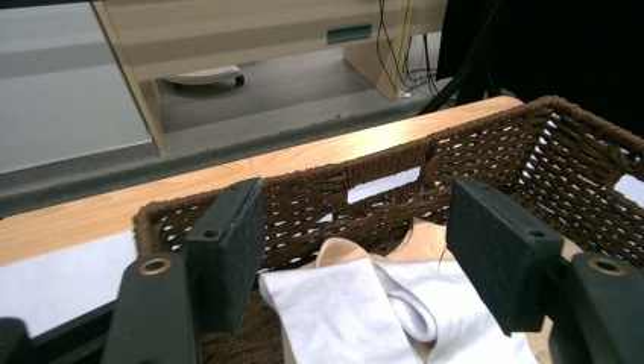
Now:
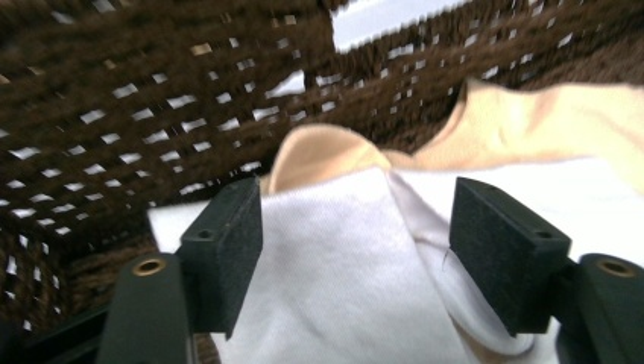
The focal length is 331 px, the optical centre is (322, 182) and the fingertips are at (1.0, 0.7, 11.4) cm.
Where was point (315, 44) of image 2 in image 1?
[339, 202]
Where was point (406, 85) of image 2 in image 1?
[380, 220]
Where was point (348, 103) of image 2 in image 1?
[352, 227]
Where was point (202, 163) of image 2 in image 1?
[279, 253]
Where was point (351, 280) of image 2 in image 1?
[356, 310]
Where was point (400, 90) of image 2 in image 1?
[377, 222]
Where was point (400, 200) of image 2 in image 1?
[379, 276]
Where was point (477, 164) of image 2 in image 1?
[419, 261]
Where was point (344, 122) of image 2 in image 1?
[349, 237]
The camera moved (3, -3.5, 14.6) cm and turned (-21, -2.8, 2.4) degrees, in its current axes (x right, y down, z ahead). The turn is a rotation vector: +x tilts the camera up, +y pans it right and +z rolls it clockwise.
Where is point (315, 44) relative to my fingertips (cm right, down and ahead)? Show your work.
Same point in image 1: (339, 202)
Lens distortion: small
With the camera's turn undone = (339, 202) rotated by (21, 2.8, -2.4) degrees = (355, 76)
Shift in x = 355 - 315 = 40 px
Pixels from centre = 355 - 322 = 33 px
Depth = (focal length * move right - pixels from centre * move ahead) / shift = (331 * 3 - 33 * 14.6) / 40 = (993 - 481.8) / 40 = 511.2 / 40 = 12.8 cm
Right of the camera = (x - centre x) * depth / focal length = (315 - 322) * 12.8 / 331 = -0.3 cm
Down from the camera = (y - centre y) * depth / focal length = (44 - 182) * 12.8 / 331 = -5.3 cm
From the fingertips = (right, down, depth) - fingertips = (-0.3, -5.3, 12.8) - (1.0, 0.7, 11.4) = (-1.3, -6.0, 1.4) cm
If I closed now, would that point be between the fingertips? no
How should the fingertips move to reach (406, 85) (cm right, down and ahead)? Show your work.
Same point in image 1: (380, 220)
Lens distortion: small
With the camera's turn undone = (380, 220) rotated by (21, 2.8, -2.4) degrees = (398, 94)
Shift in y = 94 - 85 = 9 px, too small to triangulate
Depth by eye ≈ 16.2 cm
Right of the camera = (x - centre x) * depth / focal length = (406 - 322) * 16.2 / 331 = 4.1 cm
Down from the camera = (y - centre y) * depth / focal length = (85 - 182) * 16.2 / 331 = -4.7 cm
From the fingertips = (right, down, depth) - fingertips = (4.1, -4.7, 16.2) - (1.0, 0.7, 11.4) = (3.1, -5.4, 4.8) cm
If I closed now, would that point be between the fingertips? no
